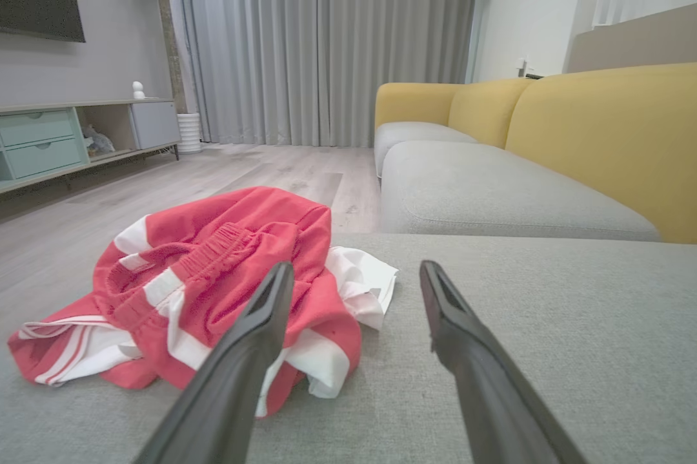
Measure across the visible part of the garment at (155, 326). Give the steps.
Physical span ~ 24.1 cm
Opposite edges: (16, 362), (336, 281)
Apparent span = sqrt((336 - 16)**2 + (362 - 281)**2) = 330 px
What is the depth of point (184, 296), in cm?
18.2
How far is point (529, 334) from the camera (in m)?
0.251
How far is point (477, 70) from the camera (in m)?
2.934
